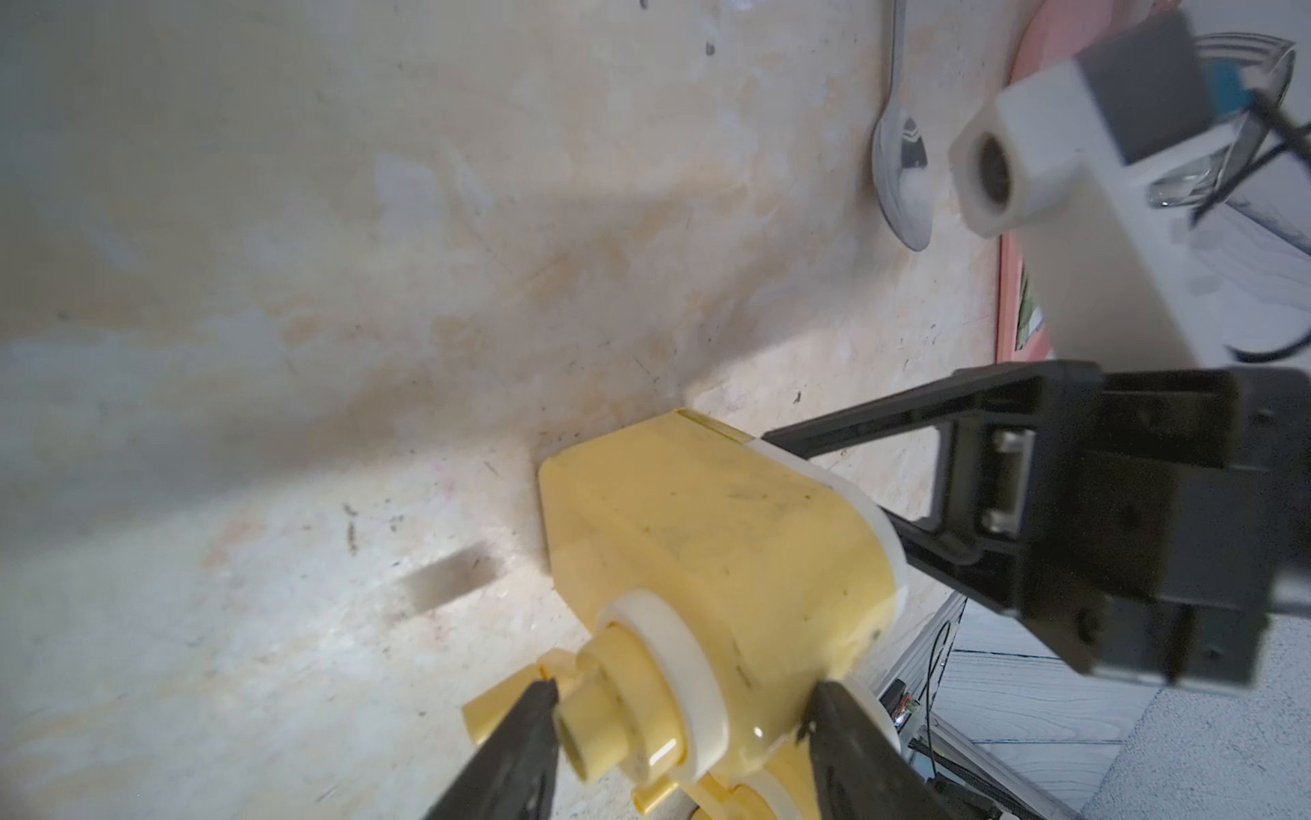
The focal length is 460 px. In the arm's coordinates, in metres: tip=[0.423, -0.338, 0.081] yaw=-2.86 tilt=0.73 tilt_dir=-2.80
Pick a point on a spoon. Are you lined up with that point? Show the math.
Spoon: pixel (898, 158)
Going straight down, the gripper lands at: (663, 681)
Offset right in the picture ≈ 0.167 m
Offset up in the picture ≈ 0.099 m
Picture right, in the arm's axes = (cos(yaw), sin(yaw)) = (cos(-2.86), sin(-2.86)) = (-0.961, -0.278)
Picture up, in the arm's axes = (-sin(yaw), cos(yaw)) = (0.278, -0.961)
Move = offset right × picture right + offset up × picture up = 0.167 × (-0.961, -0.278) + 0.099 × (0.278, -0.961) = (-0.133, -0.142) m
Goal = tip + move = (0.423, -0.338) + (-0.133, -0.142) = (0.290, -0.480) m
Distance to move = √((-0.133)² + (-0.142)²) = 0.195 m
Lined up (within 0.02 m)? 0.195 ≥ 0.02, so no
